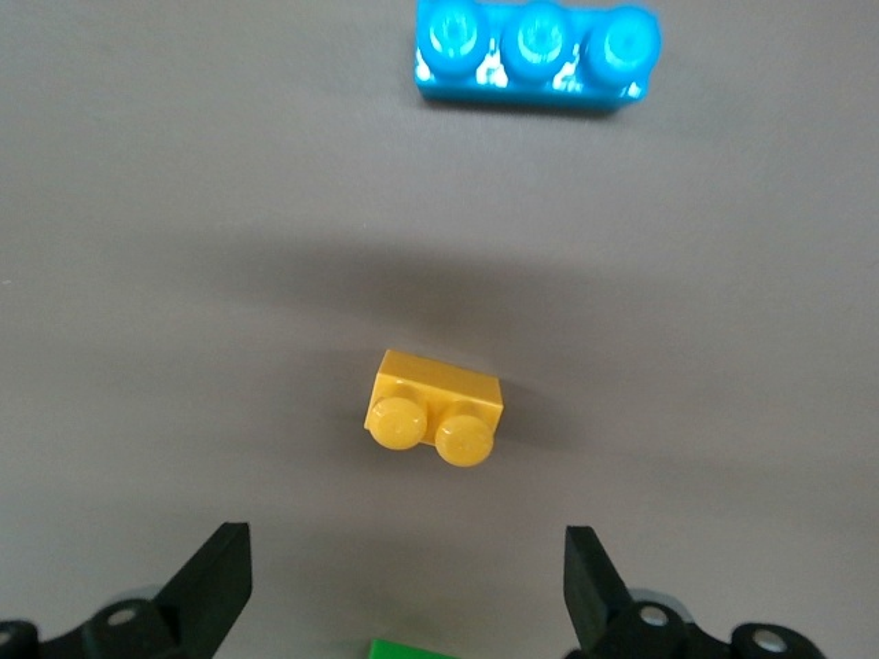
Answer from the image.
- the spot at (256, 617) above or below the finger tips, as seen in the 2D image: below
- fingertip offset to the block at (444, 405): 1.0cm right; 2.0cm up; 9.5cm forward
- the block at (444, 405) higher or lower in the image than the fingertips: higher
